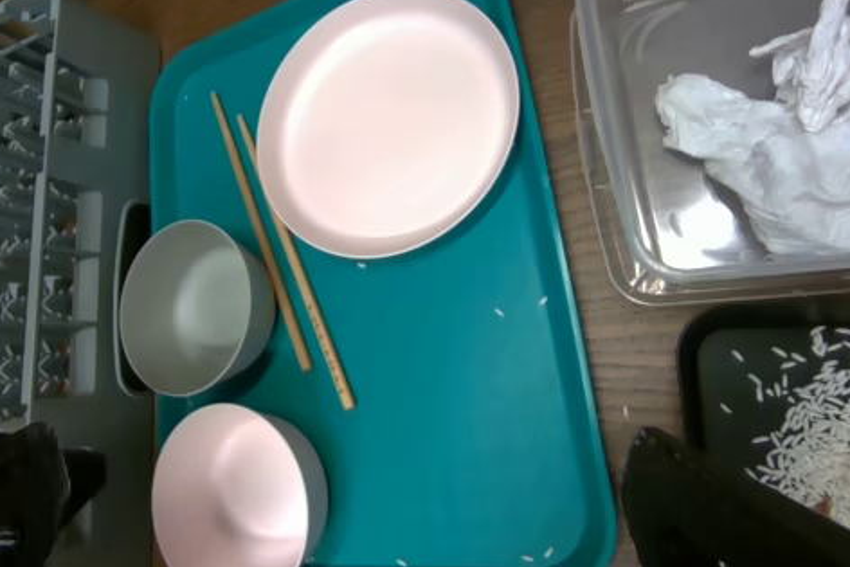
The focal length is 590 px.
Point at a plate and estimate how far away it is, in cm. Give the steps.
Pixel: (388, 125)
Edges: (292, 231), (482, 14)
Size in pixels = √((482 − 292)² + (231 − 14)²) = 288 px
True size ≈ 18.6 cm
Depth = focal length × true size / size in pixels = 590 × 18.6 / 288 = 38.1 cm
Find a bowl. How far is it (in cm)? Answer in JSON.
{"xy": [195, 319], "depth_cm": 45.0}
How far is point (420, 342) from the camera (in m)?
0.36
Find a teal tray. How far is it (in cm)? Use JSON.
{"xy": [463, 459], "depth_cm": 33.9}
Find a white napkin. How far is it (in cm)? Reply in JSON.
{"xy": [816, 152], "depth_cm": 25.5}
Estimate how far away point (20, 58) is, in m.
0.53
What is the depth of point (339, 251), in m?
0.38
